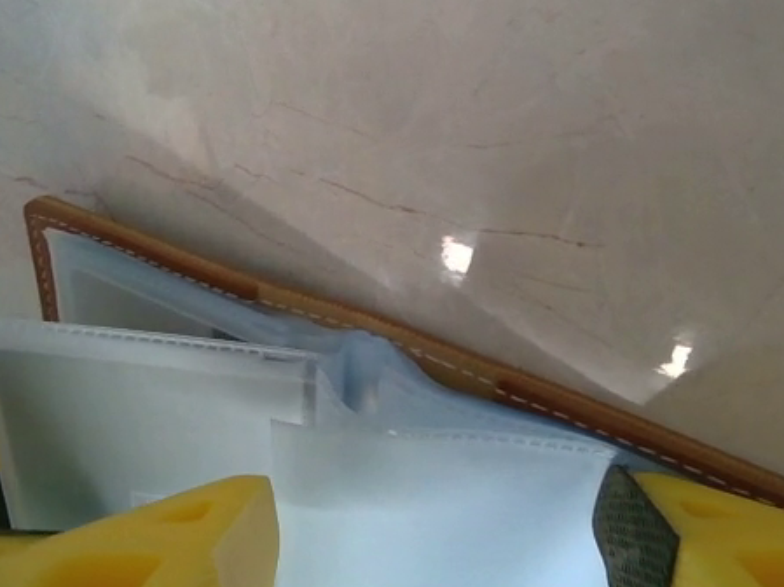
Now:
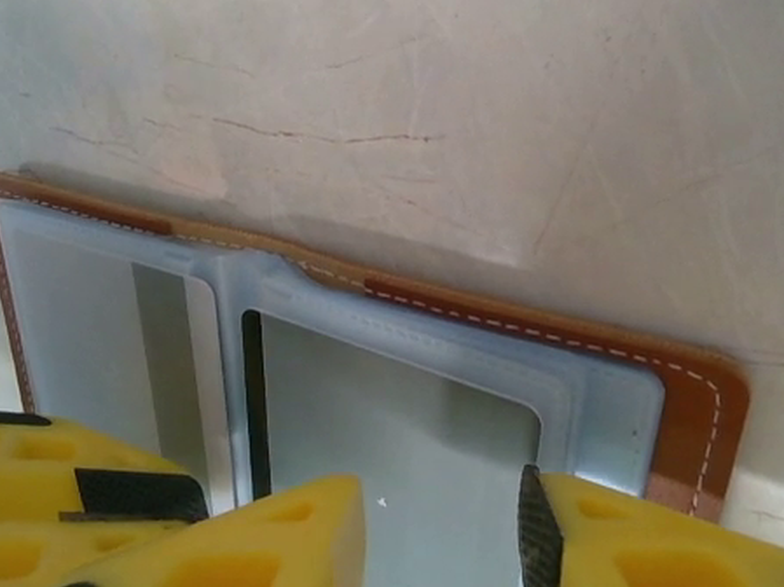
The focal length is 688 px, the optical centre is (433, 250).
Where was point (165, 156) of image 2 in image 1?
[255, 207]
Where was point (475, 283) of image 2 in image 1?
[613, 405]
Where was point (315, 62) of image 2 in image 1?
[453, 137]
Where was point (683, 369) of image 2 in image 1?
out of view
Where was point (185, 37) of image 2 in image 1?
[297, 86]
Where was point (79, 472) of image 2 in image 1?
moved
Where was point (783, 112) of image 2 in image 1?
out of view
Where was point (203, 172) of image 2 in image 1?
[299, 231]
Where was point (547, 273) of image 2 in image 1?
[705, 410]
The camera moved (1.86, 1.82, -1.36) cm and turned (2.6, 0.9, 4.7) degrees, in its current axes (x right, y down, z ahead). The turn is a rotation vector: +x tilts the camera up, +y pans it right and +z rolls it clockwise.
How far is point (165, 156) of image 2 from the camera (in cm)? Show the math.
In image 1: (255, 207)
Lens distortion: small
With the camera's turn undone = (255, 207) rotated by (-2.6, -0.9, -4.7) degrees = (242, 253)
Disparity in y = 253 − 156 = 97 px
Pixels from centre = 253 − 250 = 3 px
Depth = (focal length × move down − pixels from centre × move ahead) / disparity = (688 × 1.82 − 3 × (-1.36)) / 97 = (1252.16 − (-4.08)) / 97 = 1256.24 / 97 = 13.0 cm
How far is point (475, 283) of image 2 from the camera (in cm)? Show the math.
In image 1: (613, 405)
Lens distortion: small
With the camera's turn undone = (613, 405) rotated by (-2.6, -0.9, -4.7) degrees = (617, 422)
Disparity in x = 617 − 475 = 142 px
Pixels from centre = 617 − 433 = 184 px
Depth = (focal length × move right − pixels from centre × move ahead) / disparity = (688 × 1.86 − 184 × (-1.36)) / 142 = (1279.68 − (-250.24)) / 142 = 1529.92 / 142 = 10.8 cm
